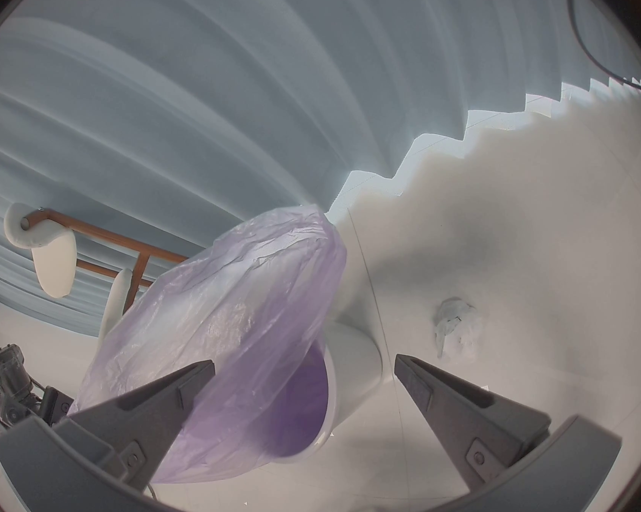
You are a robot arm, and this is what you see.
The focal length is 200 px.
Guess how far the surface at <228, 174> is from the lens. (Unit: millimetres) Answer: 426 millimetres
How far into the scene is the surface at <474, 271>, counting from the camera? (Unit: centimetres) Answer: 31.5 centimetres
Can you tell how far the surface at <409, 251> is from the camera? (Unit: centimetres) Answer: 40.7 centimetres
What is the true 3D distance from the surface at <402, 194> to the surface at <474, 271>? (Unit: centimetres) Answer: 24.8 centimetres
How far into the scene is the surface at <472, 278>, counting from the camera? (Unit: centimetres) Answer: 31.4 centimetres
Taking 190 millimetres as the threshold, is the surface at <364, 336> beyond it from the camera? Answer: yes
